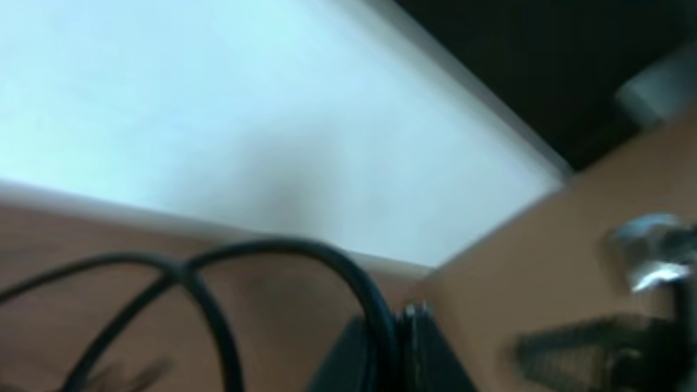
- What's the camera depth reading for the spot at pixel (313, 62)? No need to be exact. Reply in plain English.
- The range from the camera to the spot at pixel (313, 62) is 489 mm.
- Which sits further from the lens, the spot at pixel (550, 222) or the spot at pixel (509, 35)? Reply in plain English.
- Of the pair the spot at pixel (509, 35) and the spot at pixel (550, 222), the one farther out is the spot at pixel (550, 222).
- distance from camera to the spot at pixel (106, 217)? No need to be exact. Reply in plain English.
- The image puts the spot at pixel (106, 217) at a depth of 570 mm.
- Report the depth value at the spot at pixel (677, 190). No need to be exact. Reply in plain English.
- The camera depth at the spot at pixel (677, 190) is 805 mm.
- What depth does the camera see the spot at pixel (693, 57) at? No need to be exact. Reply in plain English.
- The camera's distance to the spot at pixel (693, 57) comes out to 846 mm.
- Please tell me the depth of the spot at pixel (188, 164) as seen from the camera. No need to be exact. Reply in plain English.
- The distance between the lens and the spot at pixel (188, 164) is 558 mm.
